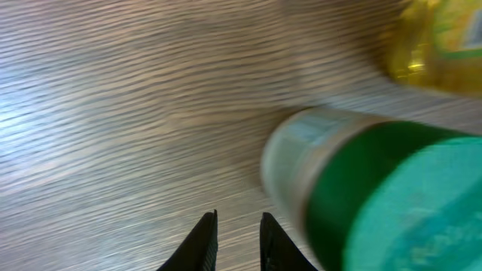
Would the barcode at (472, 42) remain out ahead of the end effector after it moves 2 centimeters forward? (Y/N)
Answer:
Y
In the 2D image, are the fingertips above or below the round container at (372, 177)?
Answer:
below
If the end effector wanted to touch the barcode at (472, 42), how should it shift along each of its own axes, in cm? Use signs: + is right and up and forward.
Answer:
10.6, 6.4, 4.6
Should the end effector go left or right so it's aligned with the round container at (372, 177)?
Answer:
right
